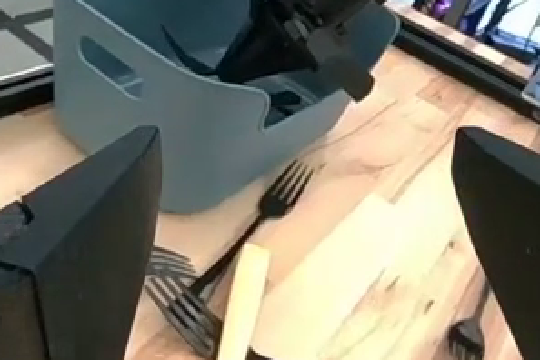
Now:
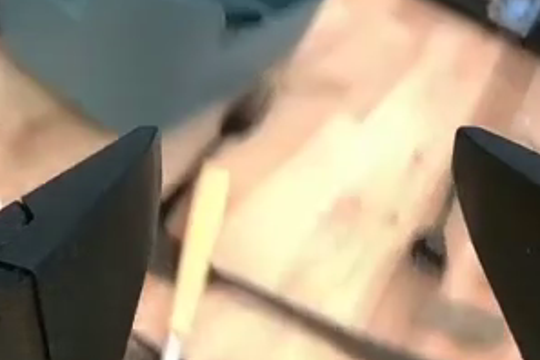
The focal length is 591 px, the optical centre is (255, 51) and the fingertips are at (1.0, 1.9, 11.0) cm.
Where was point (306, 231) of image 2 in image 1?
[342, 316]
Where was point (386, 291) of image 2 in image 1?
out of view
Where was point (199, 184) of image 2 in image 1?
[238, 260]
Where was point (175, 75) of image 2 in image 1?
[220, 157]
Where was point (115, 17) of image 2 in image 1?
[167, 100]
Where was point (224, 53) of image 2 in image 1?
[266, 137]
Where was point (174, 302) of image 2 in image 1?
out of view
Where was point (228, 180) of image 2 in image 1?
[266, 259]
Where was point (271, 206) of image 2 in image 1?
[308, 288]
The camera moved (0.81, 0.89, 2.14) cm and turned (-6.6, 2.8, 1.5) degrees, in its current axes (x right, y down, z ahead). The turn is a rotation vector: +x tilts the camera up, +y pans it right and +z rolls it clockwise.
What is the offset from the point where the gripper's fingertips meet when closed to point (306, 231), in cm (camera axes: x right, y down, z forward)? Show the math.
In image 1: (342, 316)
Lens distortion: small
Corrected for the turn = (342, 316) rotated by (6.6, -2.8, -1.5) degrees = (315, 235)
Disparity in x = 315 - 306 = 9 px, too small to triangulate
Depth ≈ 35.4 cm
Right of the camera = (x - centre x) * depth / focal length = (306 - 255) * 35.4 / 591 = 3.1 cm
Down from the camera = (y - centre y) * depth / focal length = (231 - 51) * 35.4 / 591 = 10.8 cm
From the fingertips = (right, down, depth) - fingertips = (3.1, 10.8, 35.4) - (1.0, 1.9, 11.0) = (2.1, 8.9, 24.4) cm
Between the fingers? no
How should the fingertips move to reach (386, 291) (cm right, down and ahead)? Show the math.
In image 1: out of view, so can't triangulate
Depth ≈ 33.3 cm
Right of the camera ≈ 7.4 cm
Down from the camera ≈ 13.7 cm
From the fingertips = (right, down, depth) - fingertips = (7.4, 13.7, 33.3) - (1.0, 1.9, 11.0) = (6.4, 11.8, 22.3) cm
Between the fingers? no
